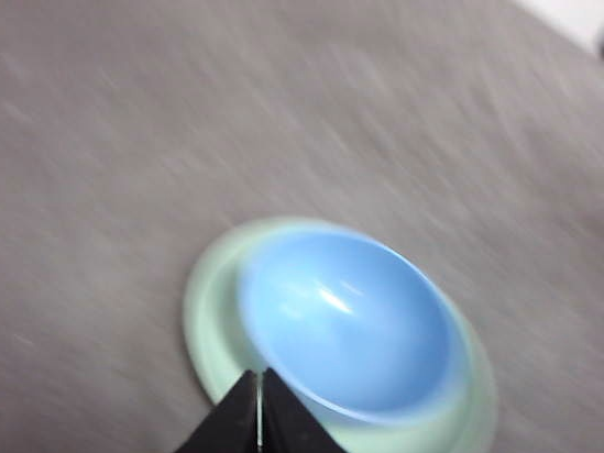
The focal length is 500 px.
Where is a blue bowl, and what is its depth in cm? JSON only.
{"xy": [355, 329], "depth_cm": 35.4}
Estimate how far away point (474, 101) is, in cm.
67.3
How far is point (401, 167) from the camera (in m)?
0.53
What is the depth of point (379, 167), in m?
0.52
